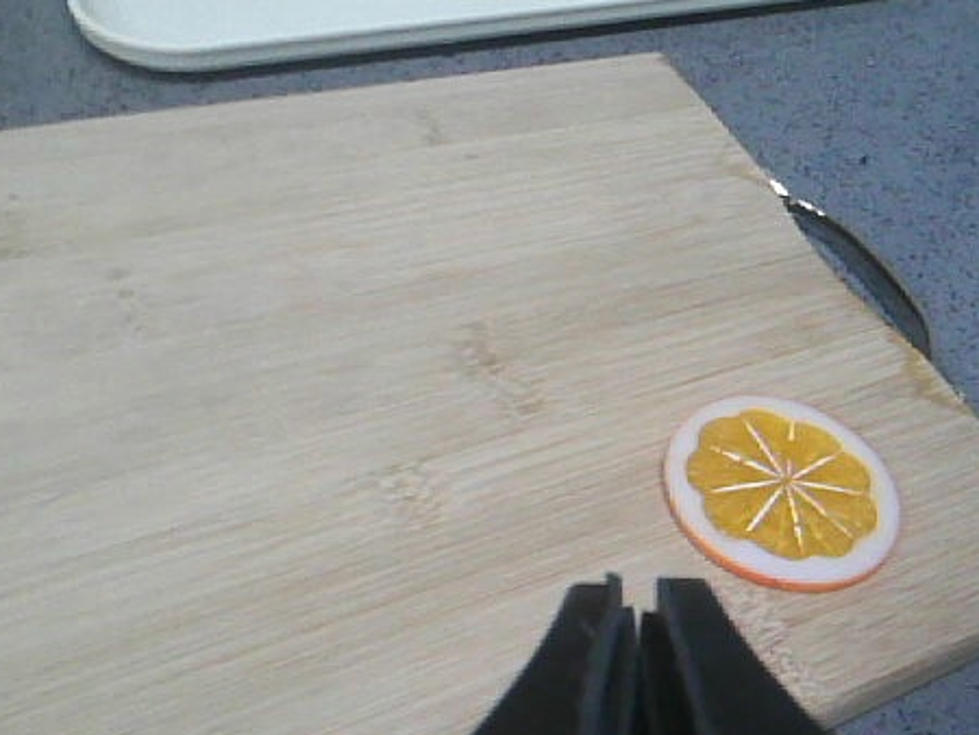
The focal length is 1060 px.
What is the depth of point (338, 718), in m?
0.208
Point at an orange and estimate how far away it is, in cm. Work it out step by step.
Location: (773, 486)
Endpoints: (666, 455), (896, 531)
Size in the image = sqrt((896 - 666)**2 + (531 - 455)**2) = 242 px
Actual size ~ 5.8 cm
Distance = focal length * actual size / size in the image = 1060 * 5.8 / 242 = 25.4 cm
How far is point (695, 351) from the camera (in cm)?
29.1
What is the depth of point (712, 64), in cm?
42.5
